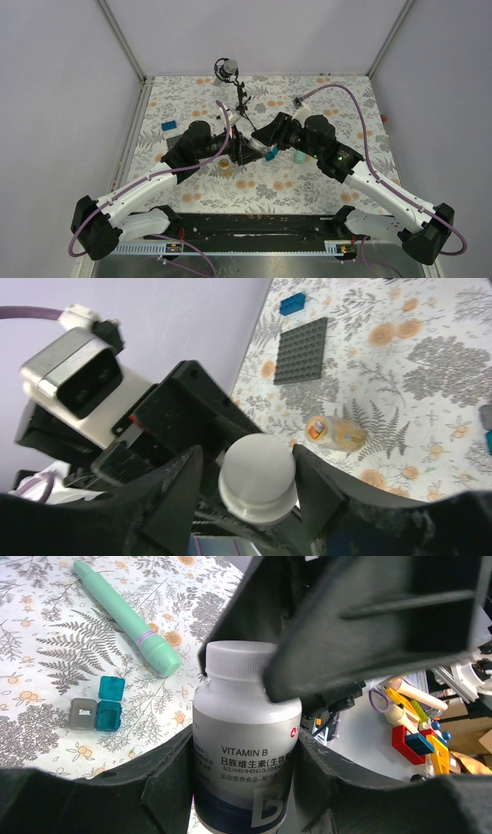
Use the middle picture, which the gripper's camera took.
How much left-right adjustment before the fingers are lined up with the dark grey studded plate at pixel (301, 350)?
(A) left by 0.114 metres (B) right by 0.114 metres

B

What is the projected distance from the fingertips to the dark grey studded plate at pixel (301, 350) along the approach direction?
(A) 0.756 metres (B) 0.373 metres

B

